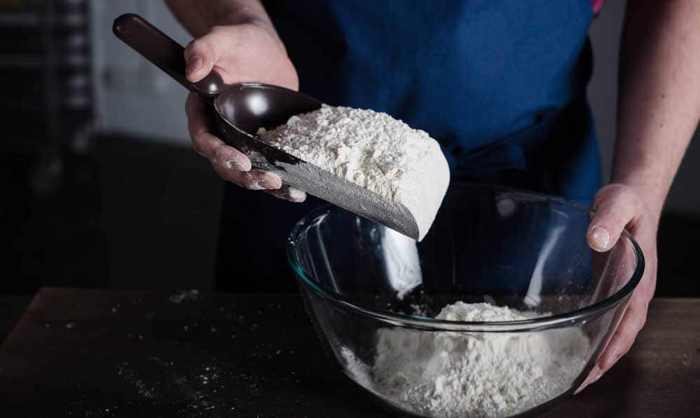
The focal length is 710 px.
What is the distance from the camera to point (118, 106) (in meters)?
3.01

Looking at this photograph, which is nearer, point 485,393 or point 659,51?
point 485,393

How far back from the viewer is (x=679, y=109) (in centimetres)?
85

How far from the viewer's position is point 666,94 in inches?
33.7

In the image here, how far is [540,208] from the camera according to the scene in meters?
0.76

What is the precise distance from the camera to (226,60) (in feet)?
2.45

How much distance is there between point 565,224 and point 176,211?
6.16 ft

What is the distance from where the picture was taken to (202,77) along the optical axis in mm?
668

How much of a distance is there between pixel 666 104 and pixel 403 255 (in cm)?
38

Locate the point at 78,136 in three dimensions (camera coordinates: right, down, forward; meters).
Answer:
(-1.06, -0.28, 2.77)

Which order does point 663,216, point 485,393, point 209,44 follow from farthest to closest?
point 663,216, point 209,44, point 485,393

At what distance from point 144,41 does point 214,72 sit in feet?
0.24

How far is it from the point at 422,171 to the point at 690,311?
386 mm

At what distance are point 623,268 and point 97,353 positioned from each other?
51 cm

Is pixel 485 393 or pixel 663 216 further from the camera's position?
pixel 663 216

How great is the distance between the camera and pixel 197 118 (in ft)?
2.40

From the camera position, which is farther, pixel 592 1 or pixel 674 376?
pixel 592 1

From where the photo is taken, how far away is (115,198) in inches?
97.0

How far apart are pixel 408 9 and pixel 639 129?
315 mm

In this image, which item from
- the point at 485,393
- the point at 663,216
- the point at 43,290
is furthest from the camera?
the point at 663,216

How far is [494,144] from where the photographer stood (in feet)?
2.98

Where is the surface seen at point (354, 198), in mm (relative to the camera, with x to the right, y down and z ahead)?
(4, -9, 628)

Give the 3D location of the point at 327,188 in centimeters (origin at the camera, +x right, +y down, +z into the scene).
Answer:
(-2, -2, 64)
